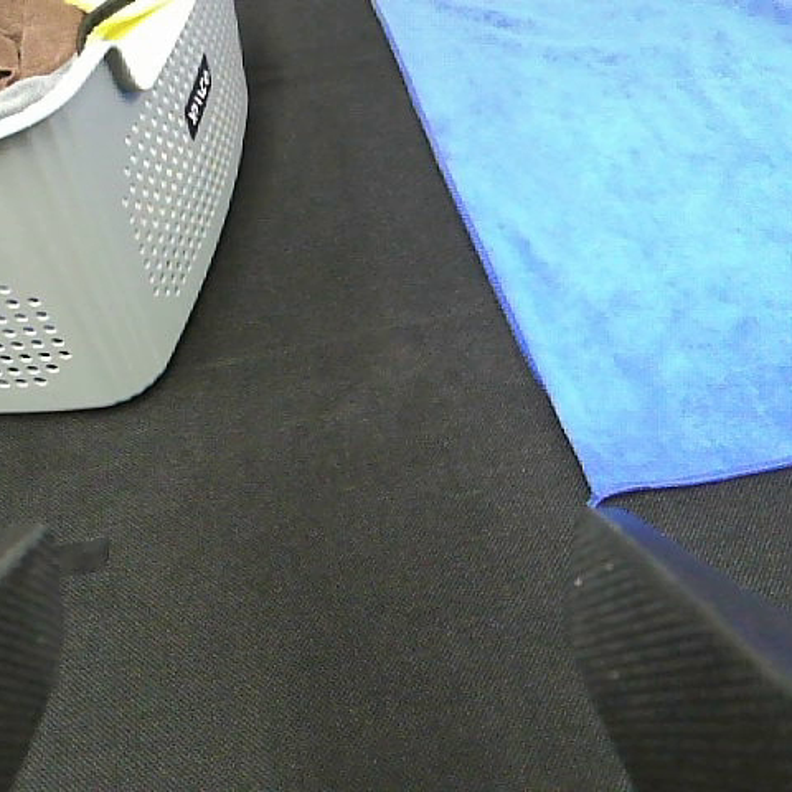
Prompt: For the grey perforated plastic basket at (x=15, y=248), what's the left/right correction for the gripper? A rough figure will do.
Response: left: 12 cm

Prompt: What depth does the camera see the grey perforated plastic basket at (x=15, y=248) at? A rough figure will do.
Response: approximately 35 cm

